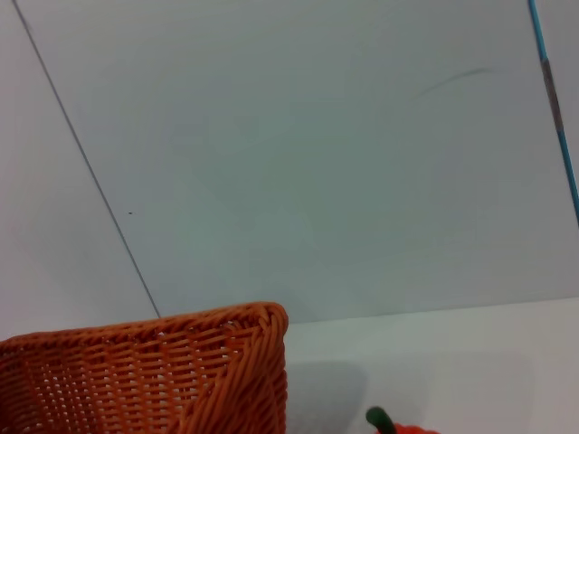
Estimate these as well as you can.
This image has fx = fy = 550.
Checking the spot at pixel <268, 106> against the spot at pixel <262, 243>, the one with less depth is the spot at pixel <268, 106>.
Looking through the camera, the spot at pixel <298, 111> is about 19.5 in away.
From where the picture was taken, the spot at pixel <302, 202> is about 21.2 in away.
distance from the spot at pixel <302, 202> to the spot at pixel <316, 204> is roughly 0.6 in
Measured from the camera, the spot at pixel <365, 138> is 19.1 in away.
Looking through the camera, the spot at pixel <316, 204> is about 21.0 in away.
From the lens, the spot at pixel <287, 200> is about 21.4 in away.
